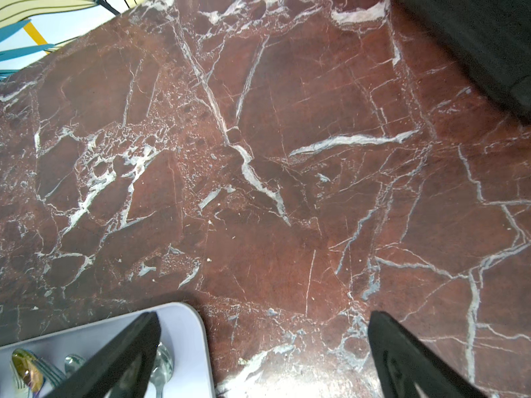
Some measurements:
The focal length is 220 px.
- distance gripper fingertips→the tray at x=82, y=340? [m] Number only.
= 0.306
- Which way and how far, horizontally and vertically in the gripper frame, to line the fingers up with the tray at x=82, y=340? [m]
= left: 0.221; down: 0.182
